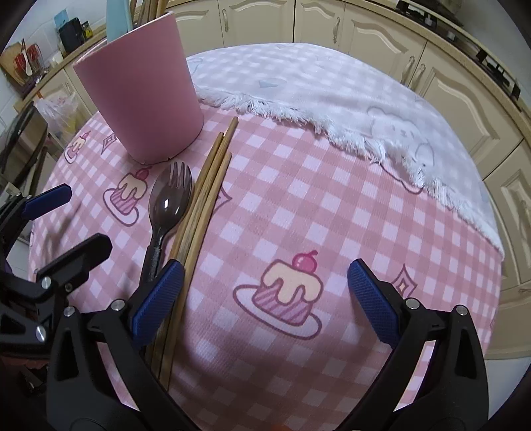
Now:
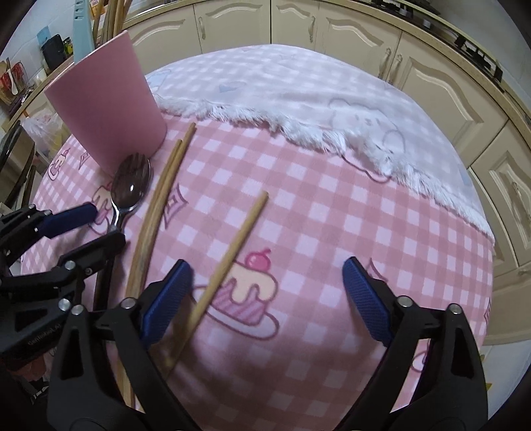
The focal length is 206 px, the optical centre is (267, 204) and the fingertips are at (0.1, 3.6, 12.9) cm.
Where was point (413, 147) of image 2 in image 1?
[441, 161]
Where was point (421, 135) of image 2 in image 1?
[448, 150]
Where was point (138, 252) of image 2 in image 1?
[176, 248]
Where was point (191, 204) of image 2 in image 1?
[236, 201]
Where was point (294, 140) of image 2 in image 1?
[338, 145]
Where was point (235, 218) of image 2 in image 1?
[282, 218]
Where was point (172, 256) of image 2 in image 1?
[214, 253]
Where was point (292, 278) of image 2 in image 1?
[335, 280]
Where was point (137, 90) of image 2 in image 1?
[178, 76]
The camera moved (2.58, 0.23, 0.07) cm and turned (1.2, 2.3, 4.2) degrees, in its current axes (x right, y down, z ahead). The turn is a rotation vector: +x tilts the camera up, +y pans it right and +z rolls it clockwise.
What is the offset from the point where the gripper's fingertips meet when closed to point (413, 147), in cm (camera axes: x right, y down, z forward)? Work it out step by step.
Match in image 1: (441, 161)
Lens distortion: too large to triangulate
Depth: about 15.4 cm
Right of the camera: about 13.9 cm
Down from the camera: about -5.4 cm
From the fingertips = (right, down, depth) - fingertips = (13.9, -5.4, 15.4) - (0.1, 3.6, 12.9) = (13.8, -9.0, 2.5) cm
Between the fingers? no
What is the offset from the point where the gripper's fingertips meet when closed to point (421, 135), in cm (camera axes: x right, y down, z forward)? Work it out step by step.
Match in image 1: (448, 150)
Lens distortion: too large to triangulate
Depth: about 16.4 cm
Right of the camera: about 16.5 cm
Down from the camera: about -7.4 cm
From the fingertips = (right, down, depth) - fingertips = (16.5, -7.4, 16.4) - (0.1, 3.6, 12.9) = (16.4, -11.0, 3.5) cm
Between the fingers? no
